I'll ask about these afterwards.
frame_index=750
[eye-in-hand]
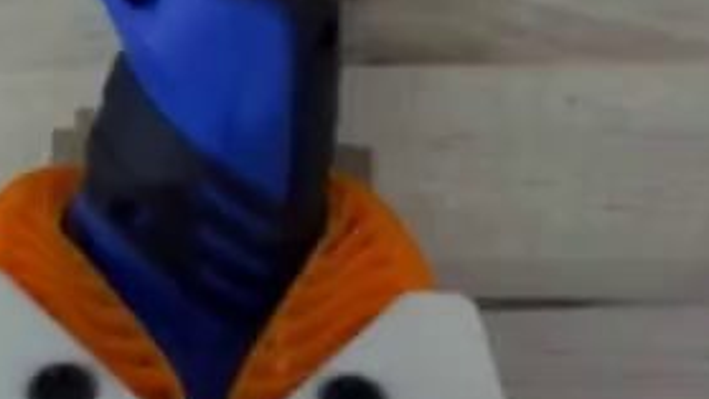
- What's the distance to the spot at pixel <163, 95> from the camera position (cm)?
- 16.0 cm
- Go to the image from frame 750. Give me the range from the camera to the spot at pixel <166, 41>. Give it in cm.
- 15.9 cm
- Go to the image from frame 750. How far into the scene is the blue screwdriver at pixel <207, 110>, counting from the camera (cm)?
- 16.0 cm
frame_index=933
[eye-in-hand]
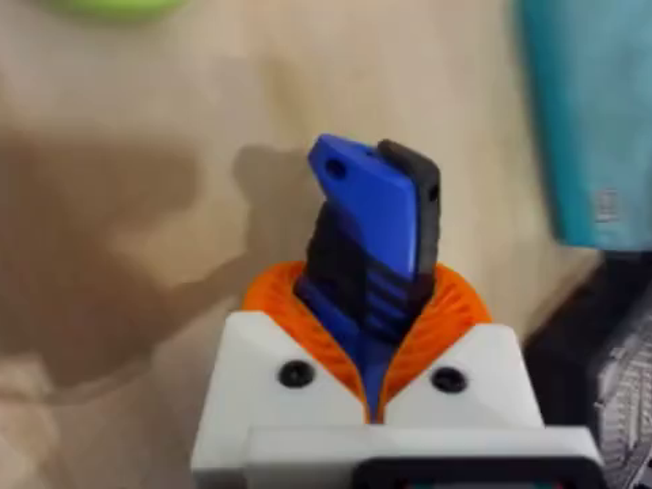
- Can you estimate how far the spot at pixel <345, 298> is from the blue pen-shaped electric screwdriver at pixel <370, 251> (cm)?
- 2.7 cm
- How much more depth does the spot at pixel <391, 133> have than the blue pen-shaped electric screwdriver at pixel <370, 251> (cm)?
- 11.3 cm
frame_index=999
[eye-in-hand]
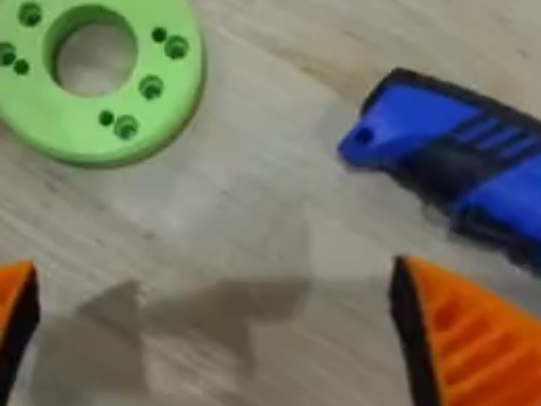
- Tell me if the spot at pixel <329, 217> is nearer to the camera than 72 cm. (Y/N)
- Y
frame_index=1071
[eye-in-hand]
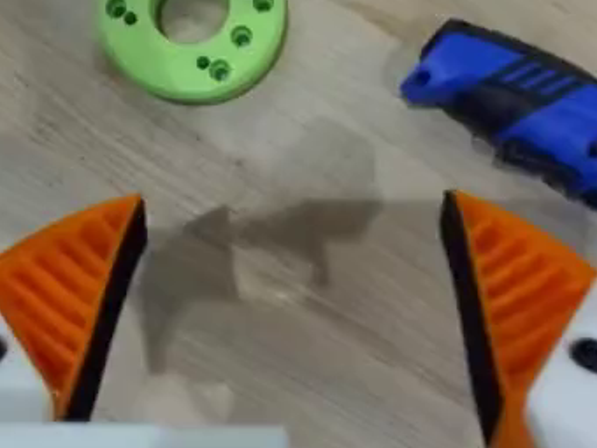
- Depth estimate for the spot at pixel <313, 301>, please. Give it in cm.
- 31.6 cm
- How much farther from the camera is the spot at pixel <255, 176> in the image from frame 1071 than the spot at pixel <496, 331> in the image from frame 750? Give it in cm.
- 8.9 cm
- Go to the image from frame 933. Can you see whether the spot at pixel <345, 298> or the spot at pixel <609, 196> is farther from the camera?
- The spot at pixel <609, 196>
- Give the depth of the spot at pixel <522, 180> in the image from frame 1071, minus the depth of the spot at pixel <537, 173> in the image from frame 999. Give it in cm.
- 4.4 cm
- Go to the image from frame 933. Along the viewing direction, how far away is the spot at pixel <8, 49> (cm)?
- 15.3 cm
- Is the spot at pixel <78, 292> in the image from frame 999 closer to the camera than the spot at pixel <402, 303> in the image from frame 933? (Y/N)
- N
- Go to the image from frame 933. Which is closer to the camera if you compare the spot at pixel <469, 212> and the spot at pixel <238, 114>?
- The spot at pixel <238, 114>
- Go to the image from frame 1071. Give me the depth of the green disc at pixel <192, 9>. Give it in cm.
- 31.1 cm
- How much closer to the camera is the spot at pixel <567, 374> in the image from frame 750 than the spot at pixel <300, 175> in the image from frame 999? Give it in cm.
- 9.2 cm
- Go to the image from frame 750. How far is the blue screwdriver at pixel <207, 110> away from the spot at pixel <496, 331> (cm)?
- 9.8 cm
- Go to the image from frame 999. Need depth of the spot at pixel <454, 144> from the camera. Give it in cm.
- 27.9 cm
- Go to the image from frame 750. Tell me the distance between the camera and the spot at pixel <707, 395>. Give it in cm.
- 23.6 cm
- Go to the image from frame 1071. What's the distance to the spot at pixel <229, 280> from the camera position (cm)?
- 31.5 cm
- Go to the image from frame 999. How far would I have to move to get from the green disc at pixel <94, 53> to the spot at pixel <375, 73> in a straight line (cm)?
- 11.9 cm
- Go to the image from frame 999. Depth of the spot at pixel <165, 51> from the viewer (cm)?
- 30.9 cm
